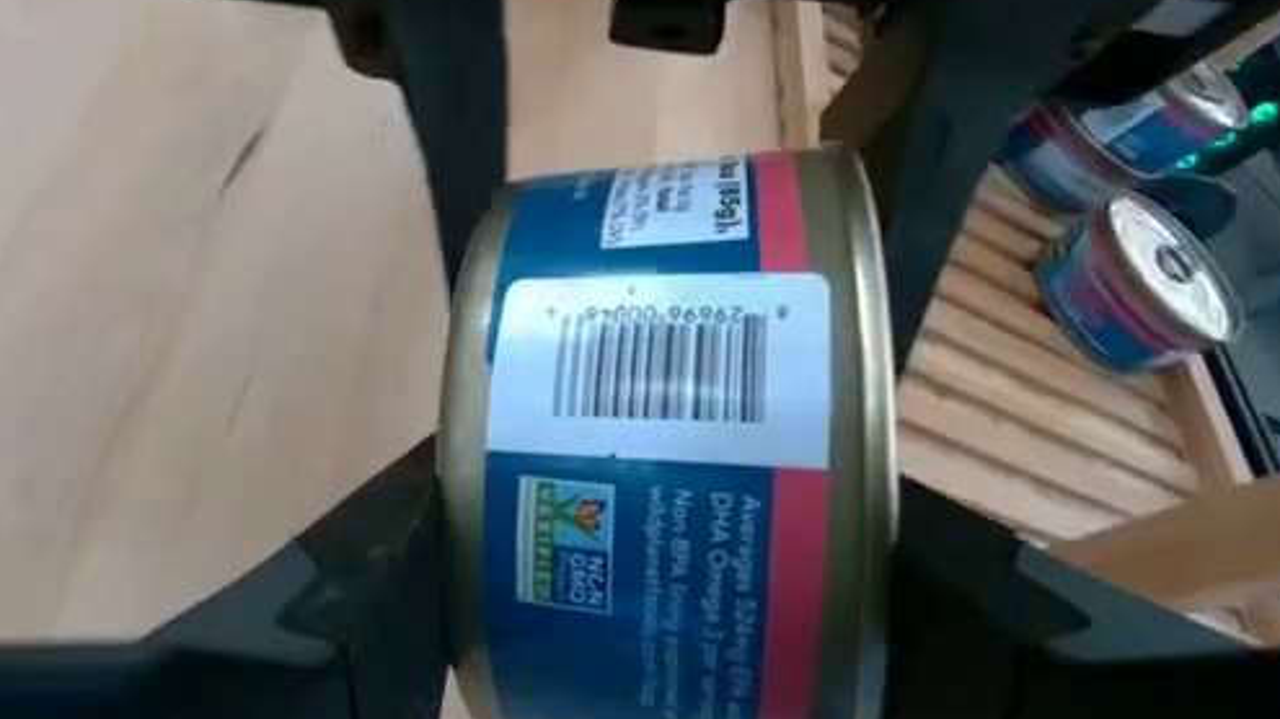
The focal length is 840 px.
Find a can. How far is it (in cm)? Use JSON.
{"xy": [668, 487], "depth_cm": 7.6}
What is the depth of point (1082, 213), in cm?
44.9
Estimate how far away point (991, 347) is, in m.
0.369
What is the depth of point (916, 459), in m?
0.312
